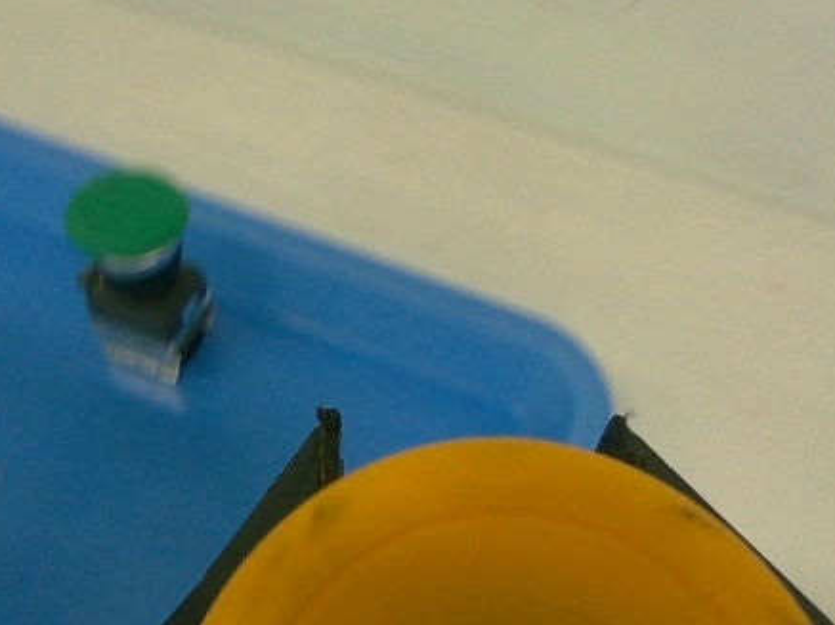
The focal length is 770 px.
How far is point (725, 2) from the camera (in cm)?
37.1
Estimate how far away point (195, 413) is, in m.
0.273
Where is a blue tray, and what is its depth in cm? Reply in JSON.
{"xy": [0, 503], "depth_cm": 24.8}
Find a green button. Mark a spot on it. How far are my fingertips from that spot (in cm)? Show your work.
Where the fingertips would meet: pixel (473, 449), depth ~ 10.1 cm
Green button: pixel (125, 213), depth ~ 23.5 cm
Ahead = object depth - fingertip depth = 23.5 - 10.1 = 13.4 cm
Right of the fingertips ~ -9.5 cm
Down from the fingertips ~ -4.2 cm
Total distance = sqrt(ahead**2 + right**2 + down**2) = sqrt(13.4**2 + (-9.5)**2 + (-4.2)**2) = 17.0 cm
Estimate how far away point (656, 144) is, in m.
0.417
